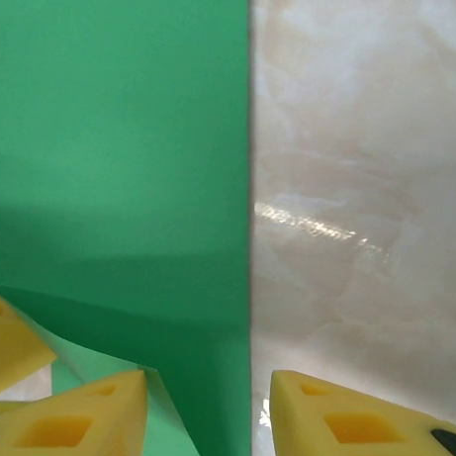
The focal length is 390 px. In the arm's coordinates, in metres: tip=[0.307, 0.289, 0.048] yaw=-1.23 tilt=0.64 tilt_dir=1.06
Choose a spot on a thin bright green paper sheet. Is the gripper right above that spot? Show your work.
Thin bright green paper sheet: at (111, 104)
Where the gripper would land: (262, 349)
Error right in the picture ≈ -0.060 m
Error up in the picture ≈ 0.091 m
Picture right, in the arm's axes = (cos(yaw), sin(yaw)) = (cos(-1.23), sin(-1.23)) = (0.334, -0.942)
Picture up, in the arm's axes = (-sin(yaw), cos(yaw)) = (0.942, 0.334)
Move = error right × picture right + error up × picture up = -0.060 × (0.334, -0.942) + 0.091 × (0.942, 0.334) = (0.066, 0.087) m
Target = tip + move = (0.307, 0.289) + (0.066, 0.087) = (0.373, 0.376) m
Length of the move = √(0.066² + 0.087²) = 0.109 m
Lined up (within 0.02 m)? 0.109 ≥ 0.02, so no
